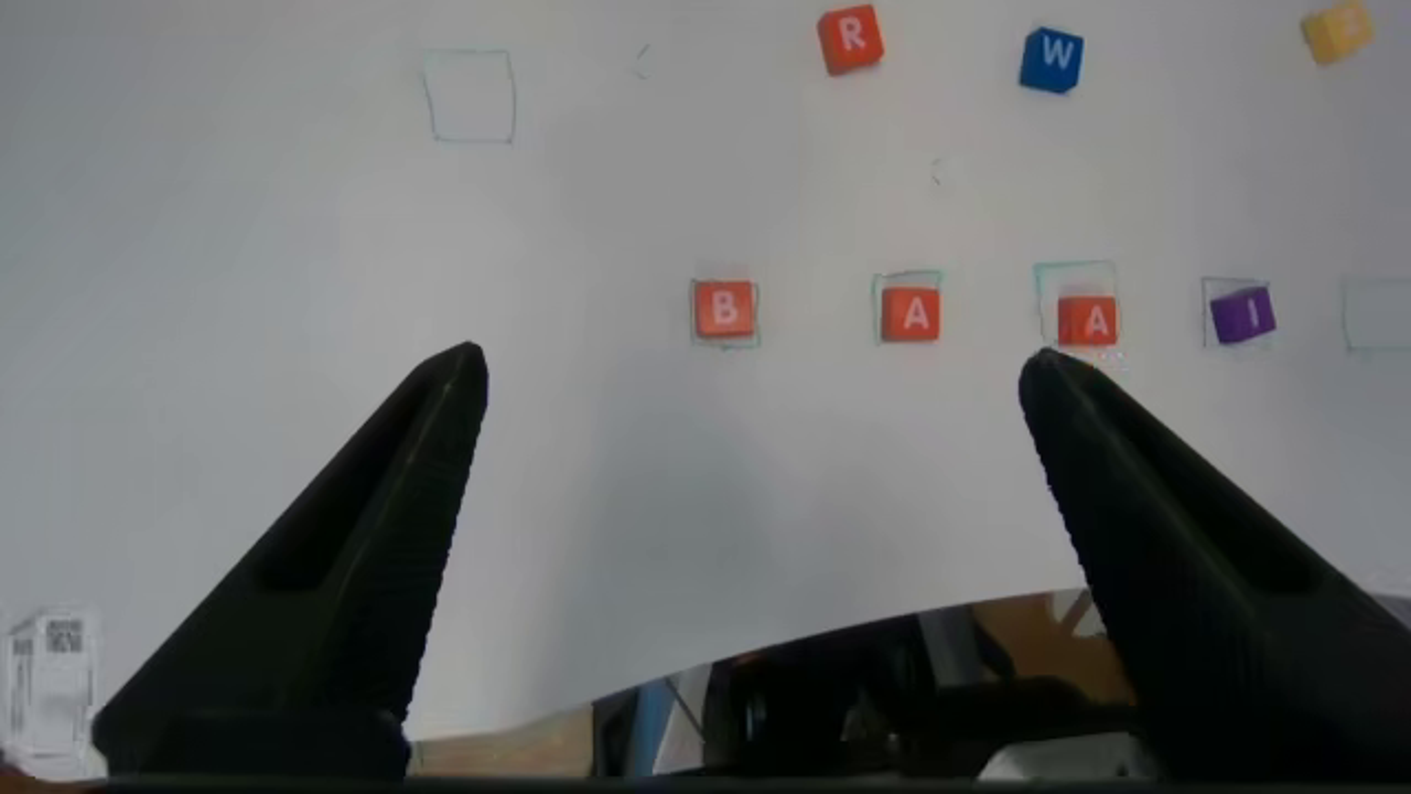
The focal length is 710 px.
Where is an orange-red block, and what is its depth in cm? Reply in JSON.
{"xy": [1090, 309], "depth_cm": 43.0}
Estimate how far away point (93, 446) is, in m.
0.354
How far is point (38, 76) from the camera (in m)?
0.343
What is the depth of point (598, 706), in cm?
40.5
